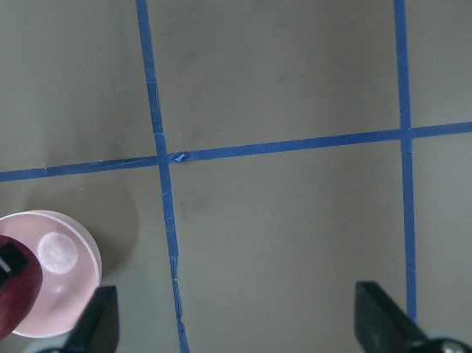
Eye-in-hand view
(1) How far left or right of the fingertips is the apple @ x=2, y=311?
Solution: 0.154 m to the left
(2) How far left or right of the fingertips is the small deep pink bowl @ x=65, y=250?
Solution: 0.156 m to the left
(3) How much reach is still needed along the approach axis to get level with the apple @ x=2, y=311?
Solution: approx. 0.102 m
